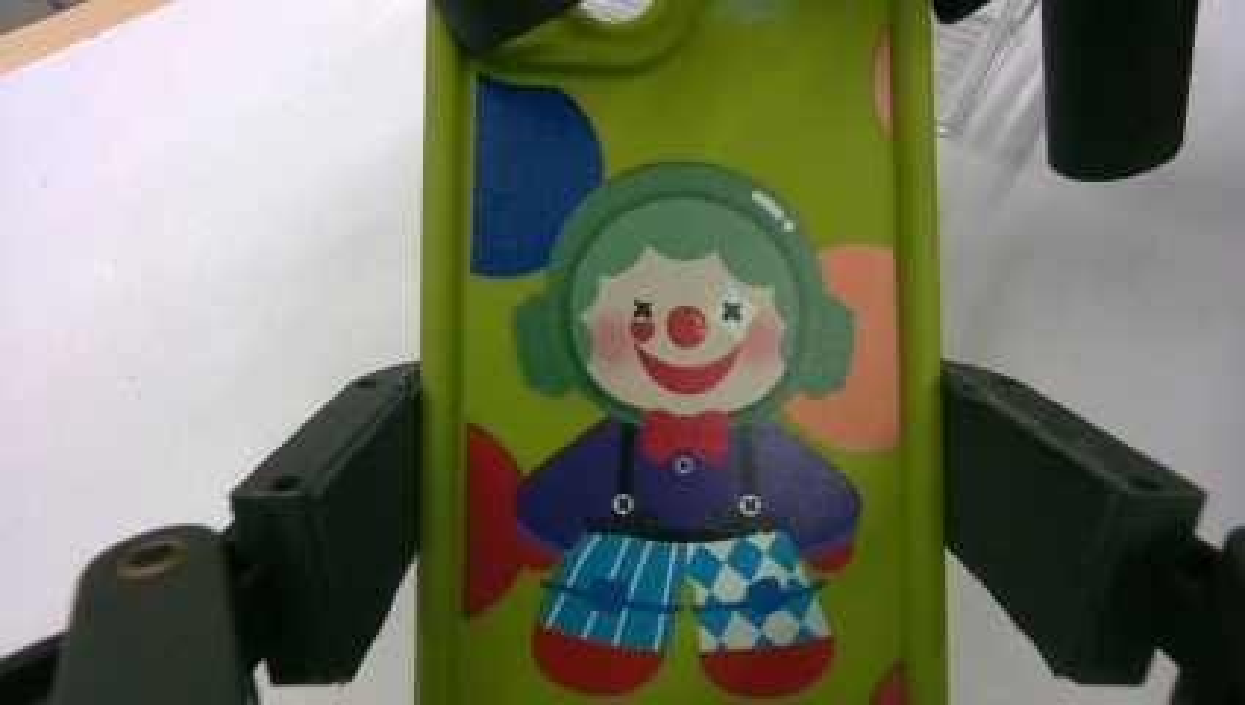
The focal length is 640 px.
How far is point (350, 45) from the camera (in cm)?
29.5
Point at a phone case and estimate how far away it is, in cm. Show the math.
Pixel: (679, 530)
Opposite edges: (424, 352), (938, 352)
Apparent size = 938 - 424 = 514 px
Real size ≈ 6.8 cm
Distance = focal length × real size / apparent size = 640 × 6.8 / 514 = 8.5 cm
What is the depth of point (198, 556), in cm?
5.8
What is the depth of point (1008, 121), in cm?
25.3
